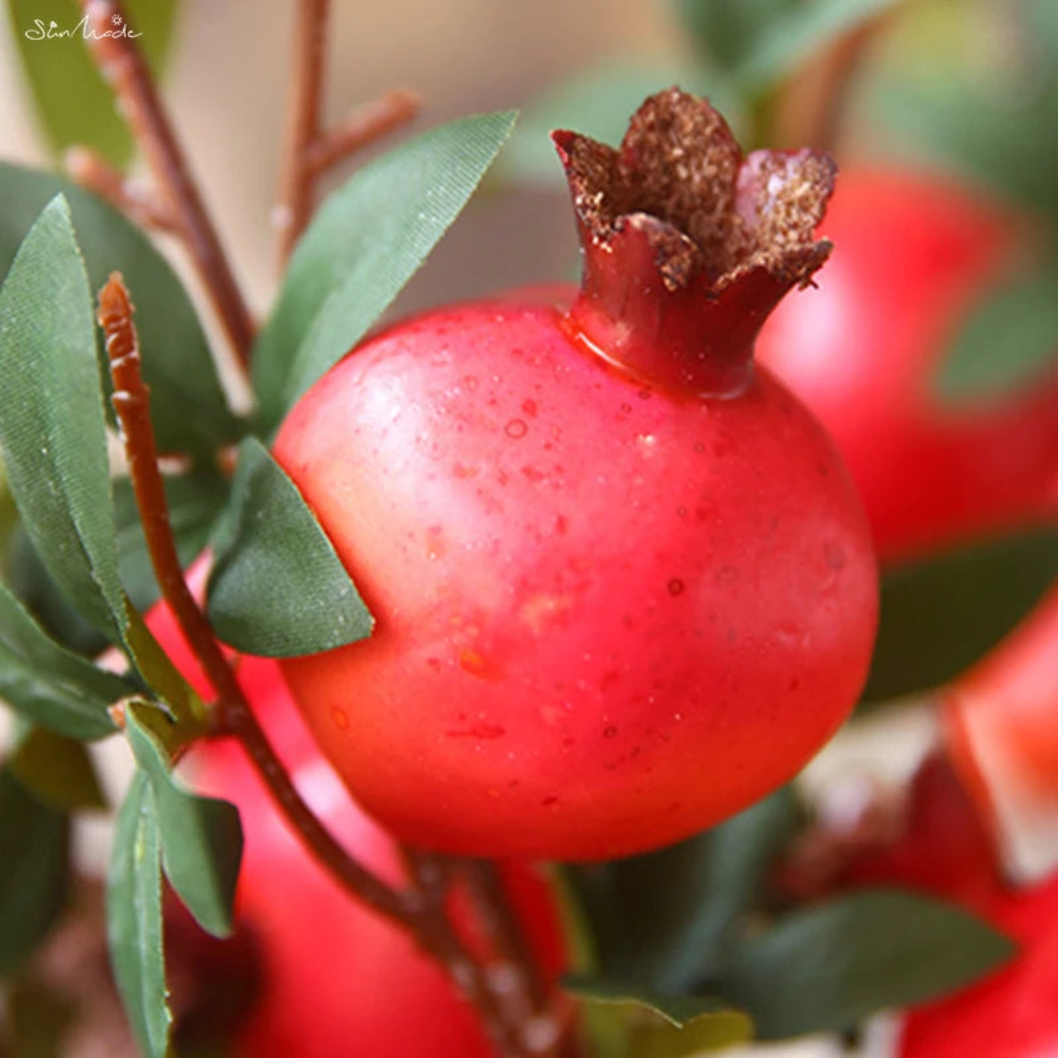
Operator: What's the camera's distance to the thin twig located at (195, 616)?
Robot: That's 14.8 cm.
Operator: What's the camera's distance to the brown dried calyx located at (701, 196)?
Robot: That's 14.4 cm.
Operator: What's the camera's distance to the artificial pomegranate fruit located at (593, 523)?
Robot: That's 13.3 cm.
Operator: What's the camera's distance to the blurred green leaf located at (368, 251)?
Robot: That's 15.0 cm.
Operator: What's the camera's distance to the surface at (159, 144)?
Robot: That's 17.2 cm.
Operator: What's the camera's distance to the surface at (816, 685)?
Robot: That's 14.1 cm.
